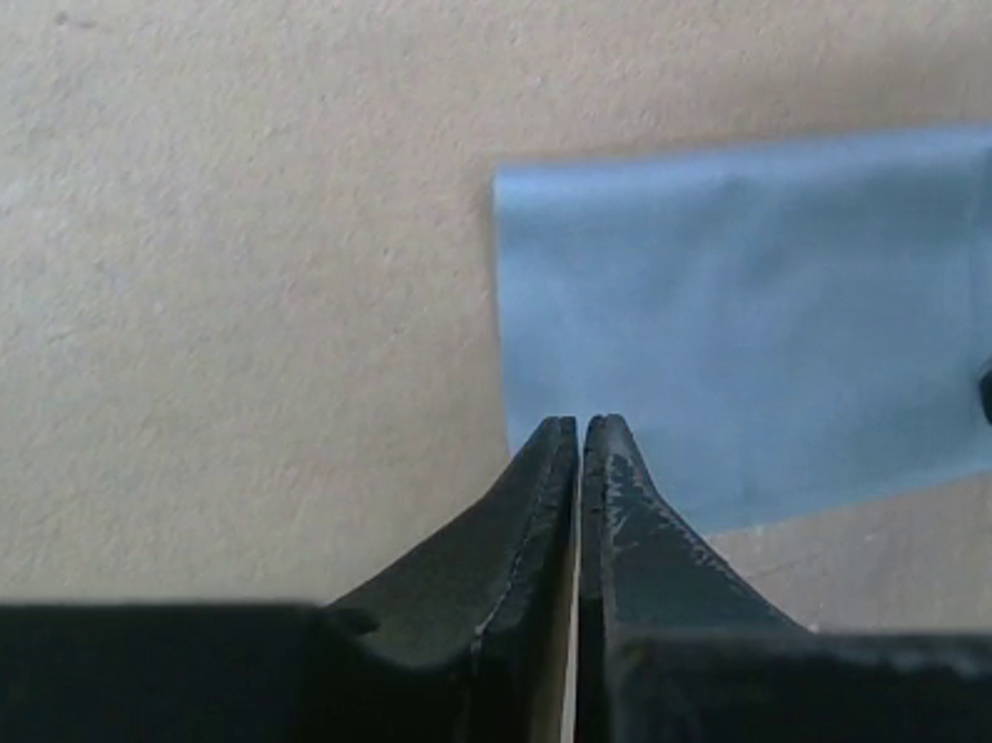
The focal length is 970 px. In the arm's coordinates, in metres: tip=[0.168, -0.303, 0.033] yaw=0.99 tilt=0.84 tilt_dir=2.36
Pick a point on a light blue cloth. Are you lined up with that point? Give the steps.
Light blue cloth: at (791, 310)
Spot straight below the gripper: (562, 419)
Error right in the picture ≈ 0.041 m
Error up in the picture ≈ 0.018 m
Picture right, in the arm's axes = (cos(yaw), sin(yaw)) = (cos(0.99), sin(0.99)) = (0.549, 0.836)
Picture up, in the arm's axes = (-sin(yaw), cos(yaw)) = (-0.836, 0.549)
Move = error right × picture right + error up × picture up = 0.041 × (0.549, 0.836) + 0.018 × (-0.836, 0.549) = (0.007, 0.044) m
Target = tip + move = (0.168, -0.303) + (0.007, 0.044) = (0.175, -0.259) m
Distance to move = √(0.007² + 0.044²) = 0.045 m
Lined up (within 0.02 m)? 0.045 ≥ 0.02, so no
